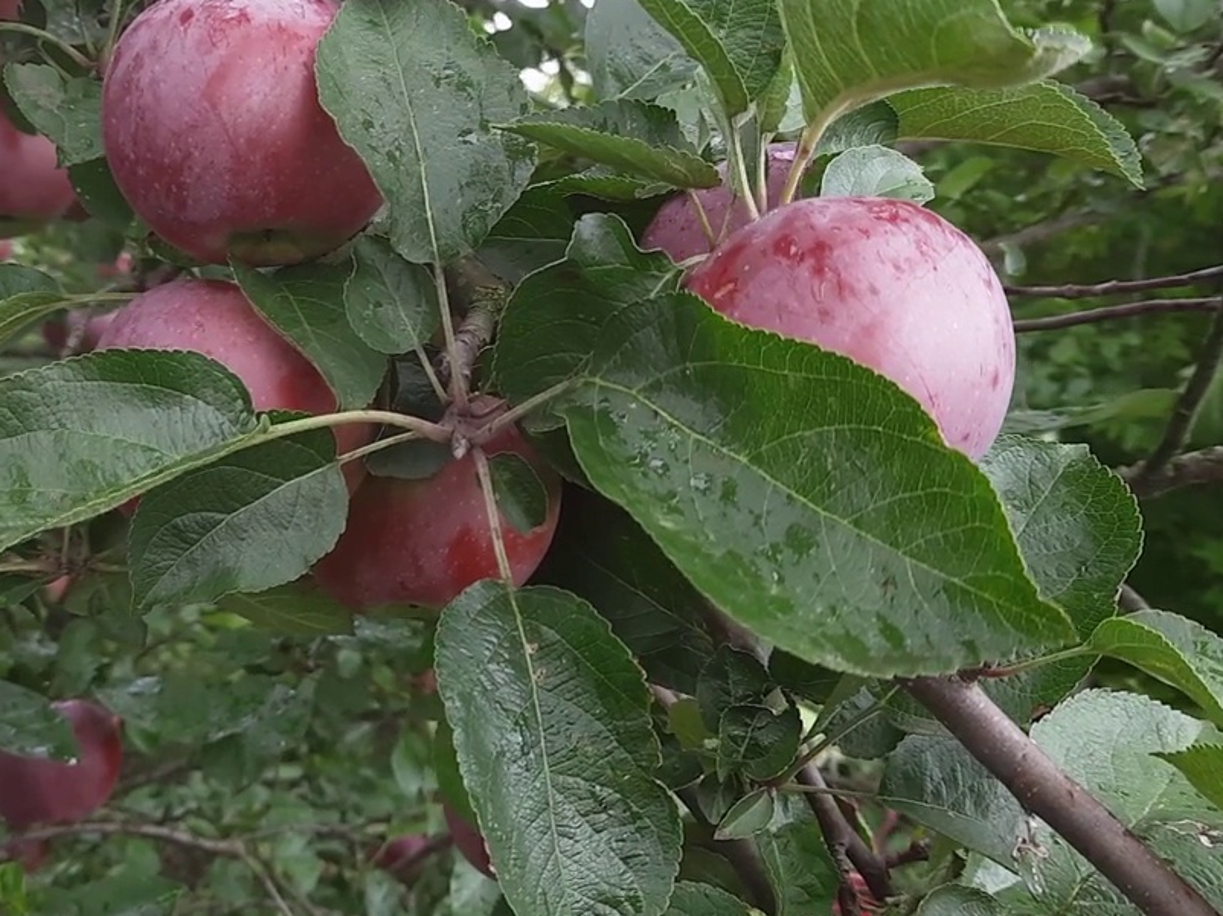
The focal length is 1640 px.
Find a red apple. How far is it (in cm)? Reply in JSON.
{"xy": [877, 304], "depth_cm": 33.9}
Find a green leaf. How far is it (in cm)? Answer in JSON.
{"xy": [804, 497], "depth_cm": 32.0}
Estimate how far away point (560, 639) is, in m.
0.375
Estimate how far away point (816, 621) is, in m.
0.305
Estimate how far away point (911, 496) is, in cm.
30.6
